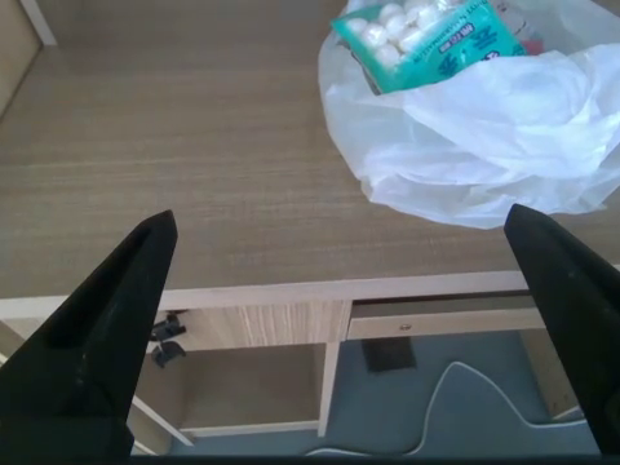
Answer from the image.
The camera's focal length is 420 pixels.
farther from viewpoint the surface at (319, 372) vs the white plastic shopping bag at pixel (494, 116): The surface at (319, 372).
the surface at (406, 434) depth estimate: 0.807m.
depth reading for the surface at (497, 430): 0.817m.
camera depth of the surface at (106, 49): 0.441m.
depth of the surface at (292, 444): 0.796m.
